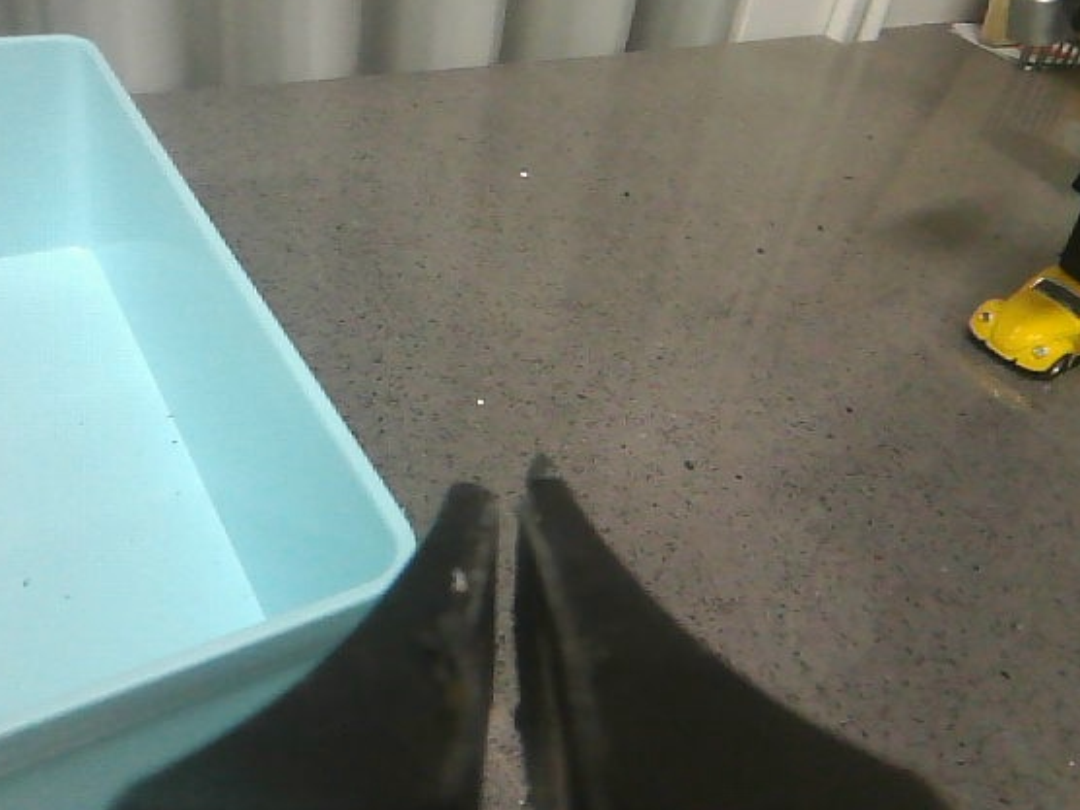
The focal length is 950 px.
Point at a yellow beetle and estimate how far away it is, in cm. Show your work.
Pixel: (1059, 319)
Edge pixels: (1033, 276), (1071, 361)
Size in the image = sqrt((1071 - 1033)^2 + (361 - 276)^2) = 93 px
Actual size ≈ 4.7 cm
Depth = focal length * actual size / size in the image = 950 * 4.7 / 93 = 48.0 cm
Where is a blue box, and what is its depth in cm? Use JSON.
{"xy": [140, 523], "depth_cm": 31.4}
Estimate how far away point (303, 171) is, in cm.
54.5
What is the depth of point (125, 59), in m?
0.60
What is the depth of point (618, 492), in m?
0.39
